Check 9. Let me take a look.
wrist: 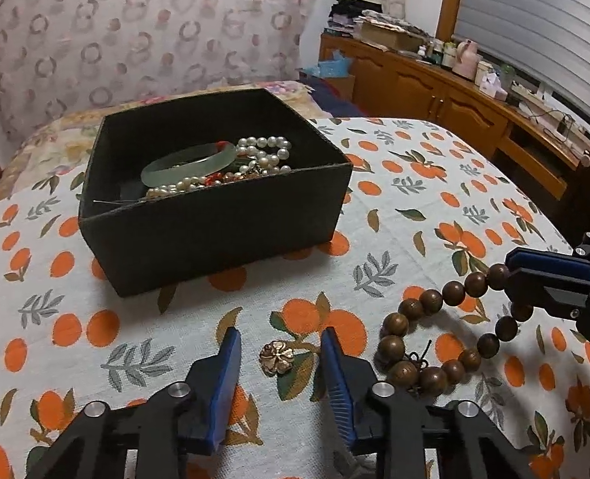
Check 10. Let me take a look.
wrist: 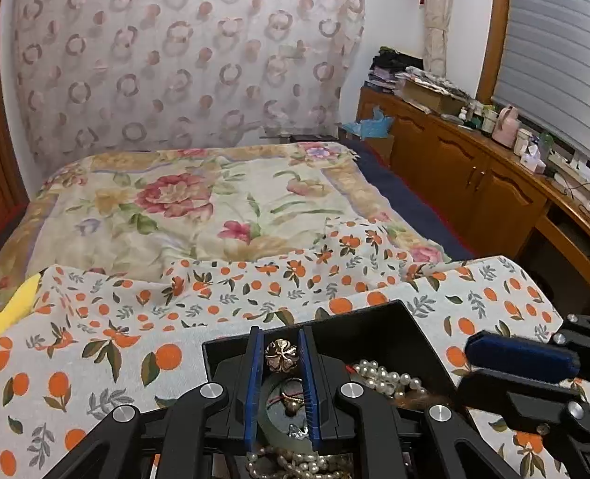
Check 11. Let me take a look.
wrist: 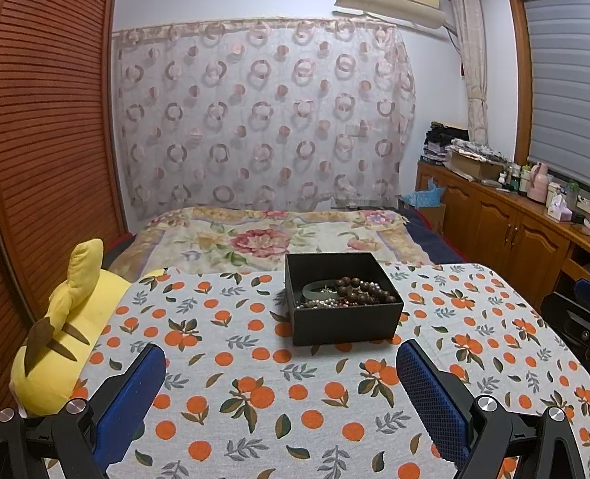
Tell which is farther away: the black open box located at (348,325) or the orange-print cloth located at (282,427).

black open box

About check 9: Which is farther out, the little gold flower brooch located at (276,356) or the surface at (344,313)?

surface at (344,313)

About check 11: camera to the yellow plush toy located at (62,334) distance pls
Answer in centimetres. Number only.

39.4

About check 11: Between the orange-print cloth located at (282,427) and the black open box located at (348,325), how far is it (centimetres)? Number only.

13.6

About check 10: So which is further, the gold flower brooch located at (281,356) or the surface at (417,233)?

surface at (417,233)

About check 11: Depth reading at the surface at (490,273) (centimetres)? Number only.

48.7

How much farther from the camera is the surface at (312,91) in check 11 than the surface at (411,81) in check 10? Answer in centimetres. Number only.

46.5

